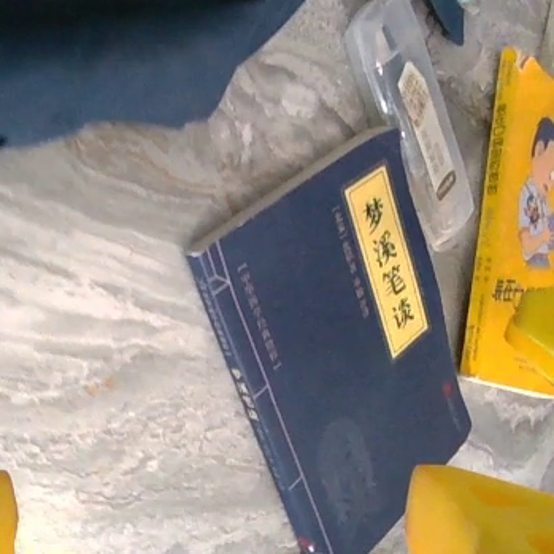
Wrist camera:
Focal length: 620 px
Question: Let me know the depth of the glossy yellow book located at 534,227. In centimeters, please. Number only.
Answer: 40.6

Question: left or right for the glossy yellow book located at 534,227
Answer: right

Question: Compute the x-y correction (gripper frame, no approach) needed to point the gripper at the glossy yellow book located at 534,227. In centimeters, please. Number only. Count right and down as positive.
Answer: (22.0, 8.3)

